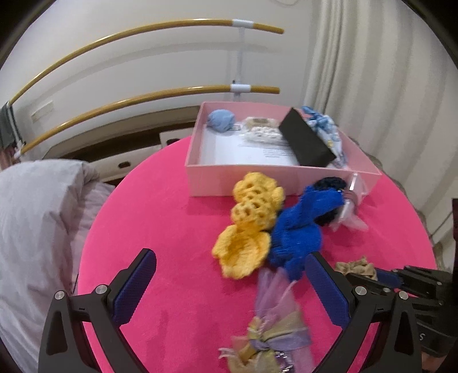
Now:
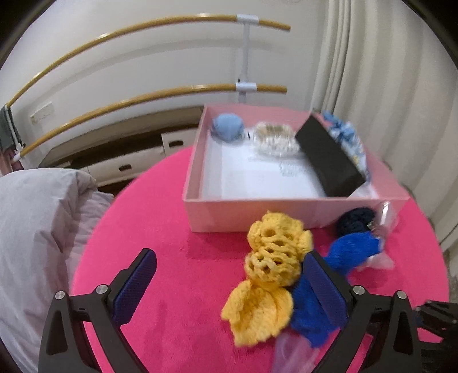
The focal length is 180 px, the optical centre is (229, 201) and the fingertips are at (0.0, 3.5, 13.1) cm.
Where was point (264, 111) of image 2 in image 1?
[253, 106]
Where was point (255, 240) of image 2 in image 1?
[238, 193]
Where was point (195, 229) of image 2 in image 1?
[194, 192]
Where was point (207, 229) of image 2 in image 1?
[203, 192]
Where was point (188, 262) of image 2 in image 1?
[187, 217]
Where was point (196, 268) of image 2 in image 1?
[194, 222]
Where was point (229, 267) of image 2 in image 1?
[220, 220]
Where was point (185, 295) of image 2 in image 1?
[184, 241]
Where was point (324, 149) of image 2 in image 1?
[301, 134]
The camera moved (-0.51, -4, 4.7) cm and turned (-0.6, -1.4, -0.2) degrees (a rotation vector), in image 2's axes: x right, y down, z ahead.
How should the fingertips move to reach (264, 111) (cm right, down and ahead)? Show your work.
In image 1: (253, 106)
Lens distortion: too large to triangulate
Estimated depth ≈ 27.6 cm
Right of the camera ≈ 6.0 cm
Down from the camera ≈ -15.4 cm
Offset = (right, down, depth) - fingertips = (6.0, -15.4, 27.6) - (0.0, 3.5, 13.1) = (6.0, -18.9, 14.5) cm
Would the fingertips close on that exact spot? no
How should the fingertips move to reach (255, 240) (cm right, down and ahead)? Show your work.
In image 1: (238, 193)
Lens distortion: small
Without the rotation = (238, 193) rotated by (0.6, 1.4, 0.2) degrees = (242, 191)
Shift in y = 191 - 240 = -49 px
Pixels from centre = 191 - 201 = -10 px
Depth = (focal length * move down - pixels from centre * move ahead) / shift = (180 * (-4) - (-10) * 4.7) / (-49) = (-720 - (-47)) / (-49) = -673 / (-49) = 13.7 cm
Right of the camera = (x - centre x) * depth / focal length = (255 - 229) * 13.7 / 180 = 2.0 cm
Down from the camera = (y - centre y) * depth / focal length = (240 - 201) * 13.7 / 180 = 3.0 cm
Offset = (right, down, depth) - fingertips = (2.0, 3.0, 13.7) - (0.0, 3.5, 13.1) = (2.0, -0.5, 0.6) cm
Would the fingertips close on that exact spot? maybe
